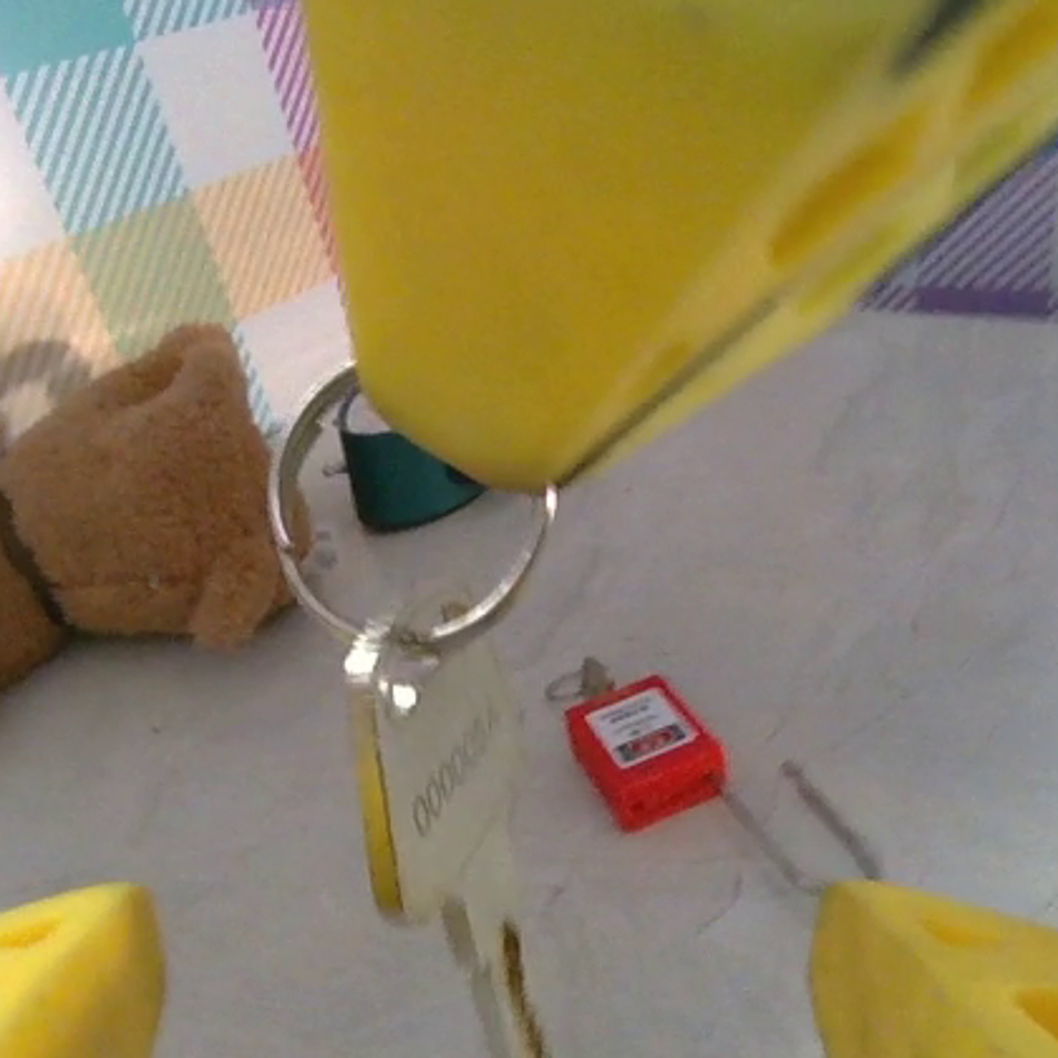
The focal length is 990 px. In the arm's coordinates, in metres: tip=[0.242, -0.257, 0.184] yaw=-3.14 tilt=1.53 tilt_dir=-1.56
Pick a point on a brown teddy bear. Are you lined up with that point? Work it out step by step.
Brown teddy bear: pixel (119, 520)
Where the gripper would land, going straight down: (485, 942)
Offset right in the image: about -0.173 m
Offset up in the image: about 0.320 m
Image right, in the arm's axes = (cos(yaw), sin(yaw)) = (cos(-3.14), sin(-3.14)) = (-1.000, -0.002)
Image up, in the arm's axes = (-sin(yaw), cos(yaw)) = (0.002, -1.000)
Move = offset right * image right + offset up * image up = -0.173 * (-1.000, -0.002) + 0.320 * (0.002, -1.000) = (0.174, -0.320) m
New position = tip + move = (0.242, -0.257) + (0.174, -0.320) = (0.416, -0.577) m
Length of the move = sqrt(0.174^2 + (-0.320)^2) = 0.364 m
Lined up (within 0.02 m)? 0.364 >= 0.02, so no
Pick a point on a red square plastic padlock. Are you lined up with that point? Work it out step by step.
Red square plastic padlock: pixel (651, 754)
Where the gripper would land, going straight down: (485, 942)
Offset right in the image: about 0.027 m
Offset up in the image: about 0.186 m
Image right, in the arm's axes = (cos(yaw), sin(yaw)) = (cos(-3.14), sin(-3.14)) = (-1.000, -0.002)
Image up, in the arm's axes = (-sin(yaw), cos(yaw)) = (0.002, -1.000)
Move = offset right * image right + offset up * image up = 0.027 * (-1.000, -0.002) + 0.186 * (0.002, -1.000) = (-0.027, -0.186) m
New position = tip + move = (0.242, -0.257) + (-0.027, -0.186) = (0.215, -0.443) m
Length of the move = sqrt((-0.027)^2 + (-0.186)^2) = 0.188 m
Lined up (within 0.02 m)? 0.188 >= 0.02, so no
